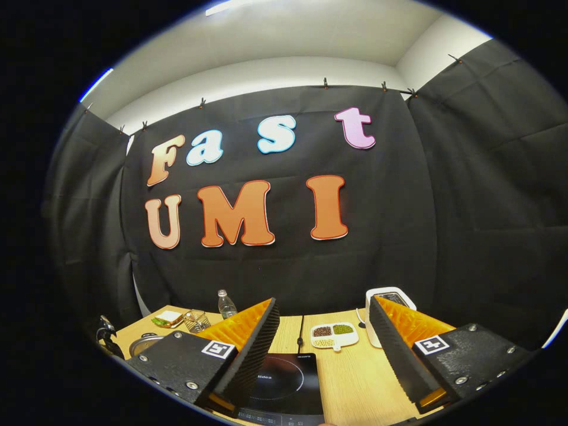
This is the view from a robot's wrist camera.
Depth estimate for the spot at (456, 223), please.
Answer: Approximately 600 millimeters
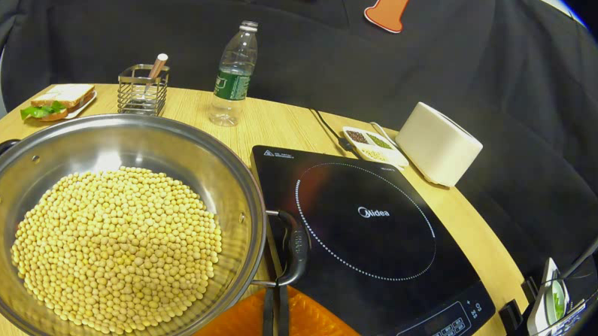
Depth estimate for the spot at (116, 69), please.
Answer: Approximately 506 millimeters
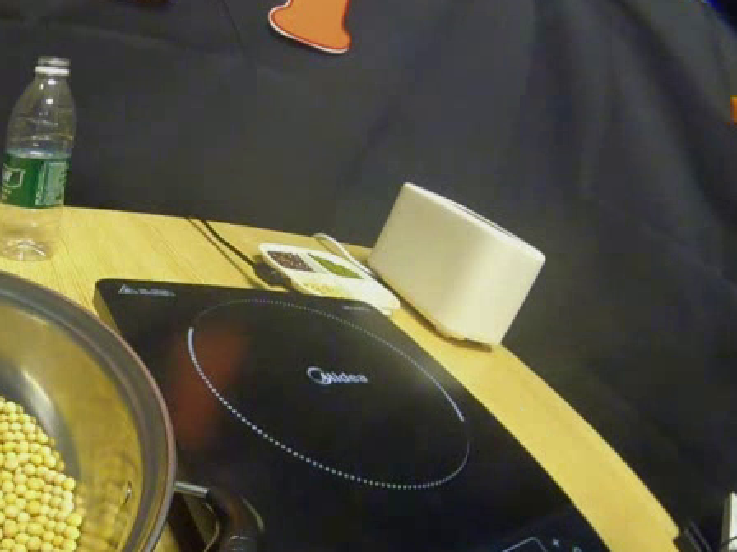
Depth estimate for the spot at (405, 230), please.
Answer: Approximately 728 millimeters
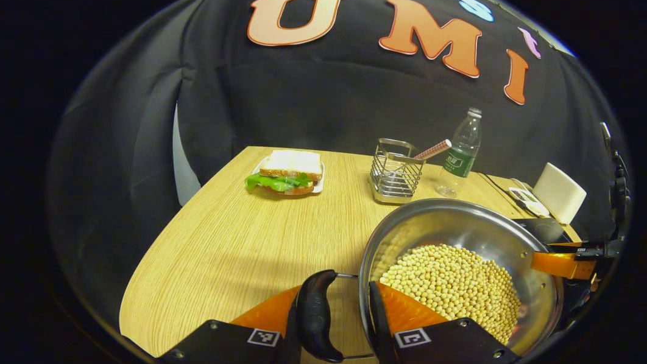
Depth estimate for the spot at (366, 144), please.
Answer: Approximately 635 millimeters
